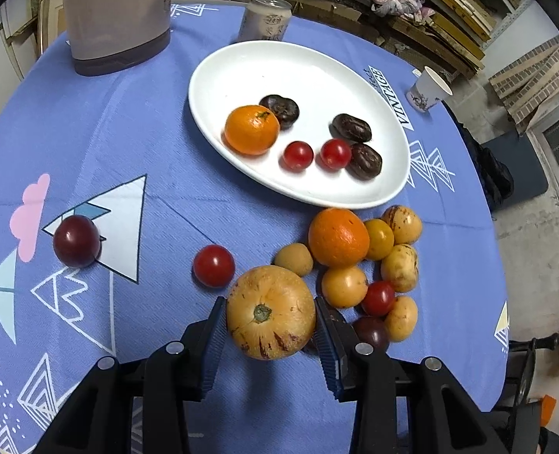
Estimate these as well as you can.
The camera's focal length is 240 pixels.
How far back from the lens is the white plate at (231, 75)? Roughly is fine. Estimated at 24 cm.
Tell me if the blue tablecloth at (153, 153) is farther away than the dark plum at (77, 241). Answer yes or no. yes
Distance of the cherry tomato at (214, 266) relative to the blue tablecloth at (153, 153)? Roughly is fine. They're about 13 cm apart.
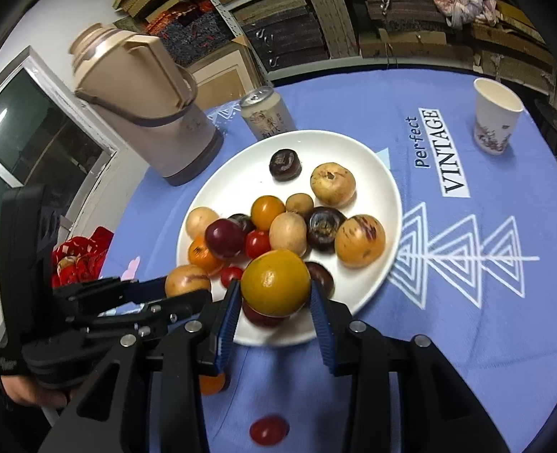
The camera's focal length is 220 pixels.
How far back from the lens is pixel (256, 98)? Roughly is fine. Estimated at 27 cm.
Tell me if the yellow-orange fruit at (275, 283) is farther away than pixel (86, 225). Answer yes or no. no
Distance of pixel (393, 248) relative to the yellow-orange fruit at (275, 283)? Roughly is fine. They're about 10 cm apart.
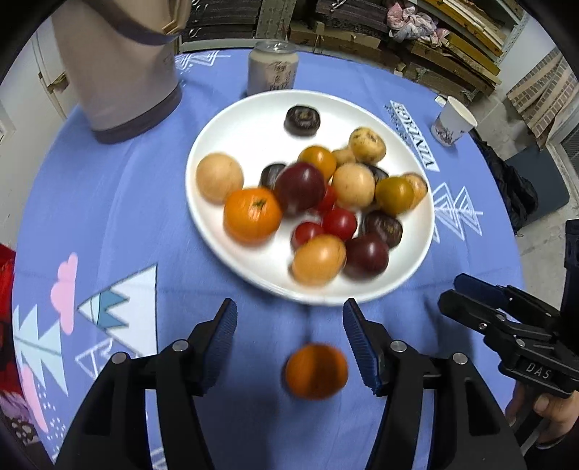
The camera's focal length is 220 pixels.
How far back from the lens is pixel (263, 218)? Roughly is fine. Estimated at 16 cm.
Tell me if pixel (386, 187) is farther away than the small orange fruit at (316, 371). Answer yes or no. yes
Distance of pixel (226, 199) relative to the paper cup at (452, 122)? Roughly is fine. They're about 40 cm apart.
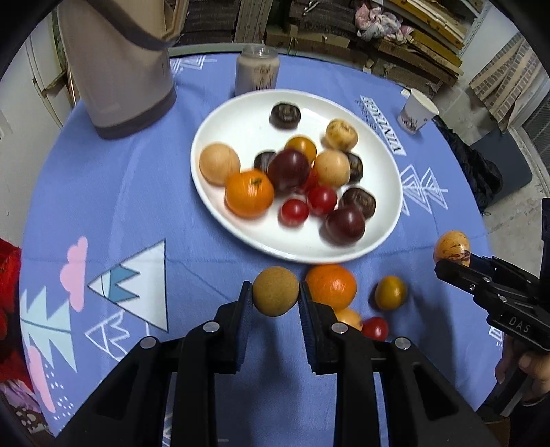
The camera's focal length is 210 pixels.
How far back from the lens is the small tan fruit at (275, 295)? Roughly is fine. Estimated at 11 cm.
Tell me if the orange at (331, 285) is farther away than pixel (212, 141). Answer yes or no. no
Distance of the small tan fruit at (275, 295) relative to the orange at (331, 285)? Roughly is fine. They're about 7 cm apart.
